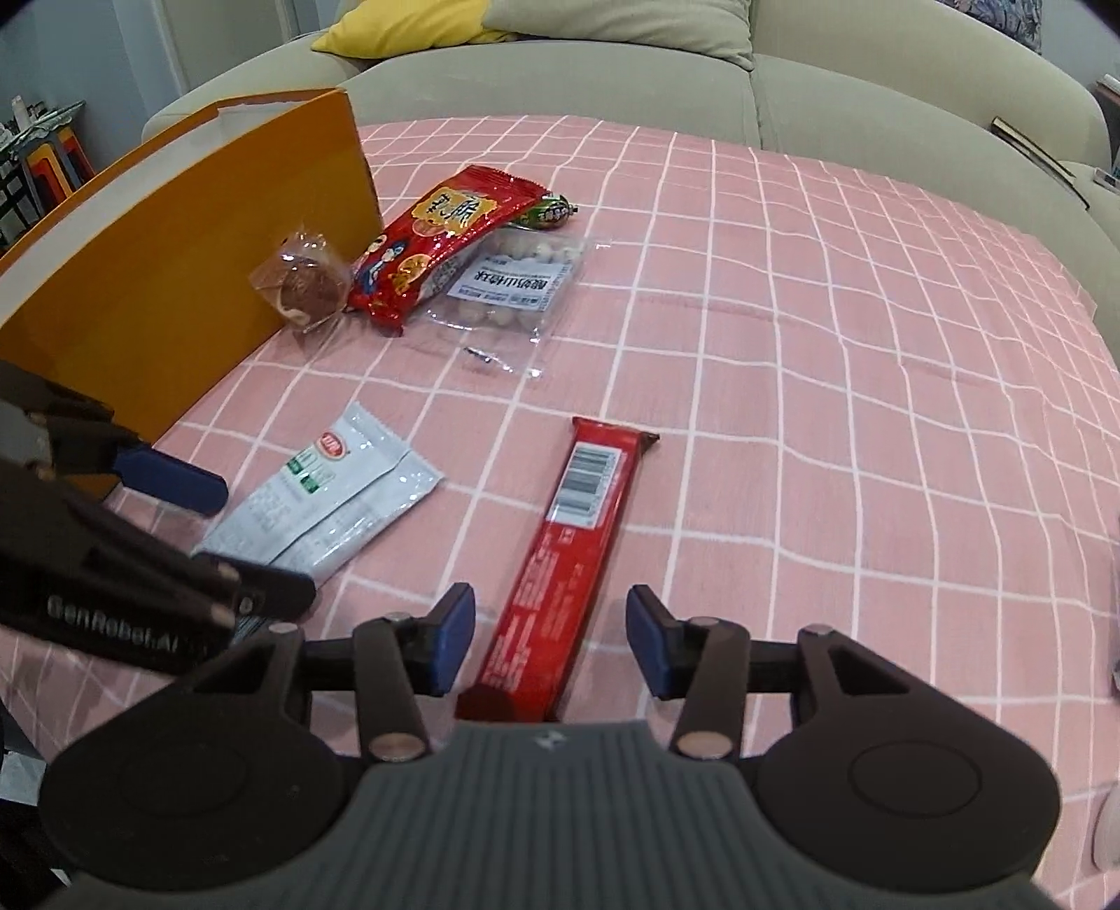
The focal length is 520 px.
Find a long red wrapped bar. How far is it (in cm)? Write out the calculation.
Location: (567, 552)
Edge pixels: (524, 562), (598, 592)
Size in pixels = sqrt((598 - 524)^2 + (592 - 562)^2) = 80 px
Real size: about 2.6 cm
Distance = focal length * real size / size in pixels = 520 * 2.6 / 80 = 16.9 cm
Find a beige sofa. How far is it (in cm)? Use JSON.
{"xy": [874, 84], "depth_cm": 64.0}
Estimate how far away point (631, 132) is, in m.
0.420
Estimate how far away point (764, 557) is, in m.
0.182
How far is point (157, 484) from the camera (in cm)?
15.9
